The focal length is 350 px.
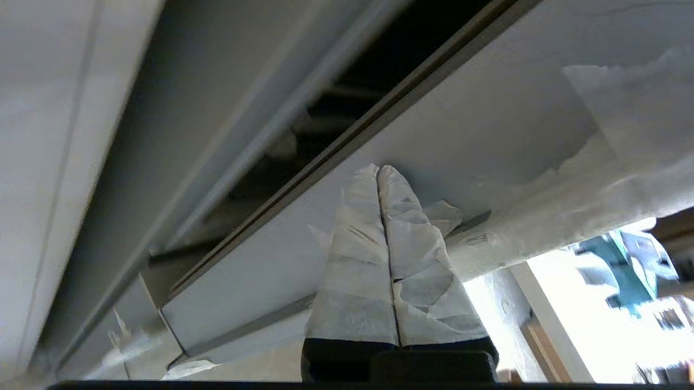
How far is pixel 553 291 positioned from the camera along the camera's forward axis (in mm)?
680
